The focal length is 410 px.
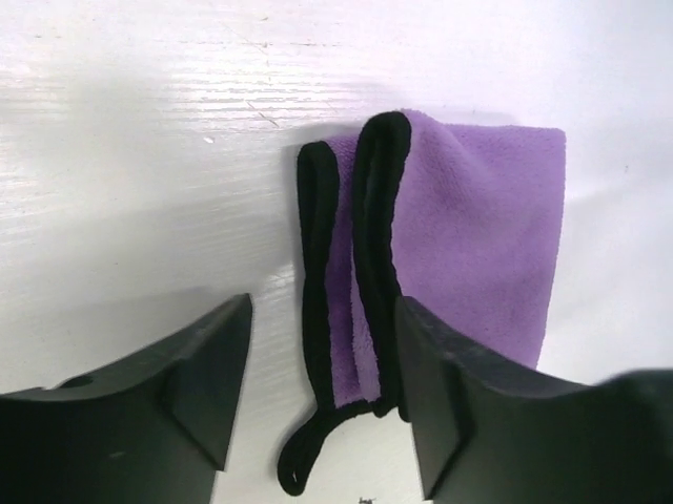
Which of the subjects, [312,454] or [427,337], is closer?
[427,337]

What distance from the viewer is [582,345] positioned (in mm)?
321

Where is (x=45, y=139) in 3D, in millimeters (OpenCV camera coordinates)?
(-89, -36, 123)

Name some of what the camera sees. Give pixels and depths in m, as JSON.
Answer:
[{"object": "purple towel", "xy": [478, 242], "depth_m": 0.191}]

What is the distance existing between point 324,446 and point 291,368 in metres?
0.05

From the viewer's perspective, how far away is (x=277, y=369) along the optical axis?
0.18 m

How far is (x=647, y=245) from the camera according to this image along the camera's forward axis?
1.108ft

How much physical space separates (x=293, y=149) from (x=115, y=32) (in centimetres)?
6.9

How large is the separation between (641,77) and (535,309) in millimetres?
186

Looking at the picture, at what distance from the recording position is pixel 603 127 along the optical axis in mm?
267

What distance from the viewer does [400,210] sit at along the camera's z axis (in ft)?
0.55

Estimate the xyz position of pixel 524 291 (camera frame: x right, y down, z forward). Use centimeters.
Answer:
(9.7, 1.8, 21.6)

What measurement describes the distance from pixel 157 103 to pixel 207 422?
10.3 cm

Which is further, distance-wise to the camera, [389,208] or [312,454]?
[312,454]

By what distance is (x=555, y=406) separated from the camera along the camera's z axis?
0.144ft

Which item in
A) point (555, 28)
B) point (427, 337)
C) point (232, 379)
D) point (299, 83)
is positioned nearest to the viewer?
point (427, 337)

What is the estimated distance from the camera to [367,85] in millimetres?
174

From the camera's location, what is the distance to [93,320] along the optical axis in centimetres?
14.2
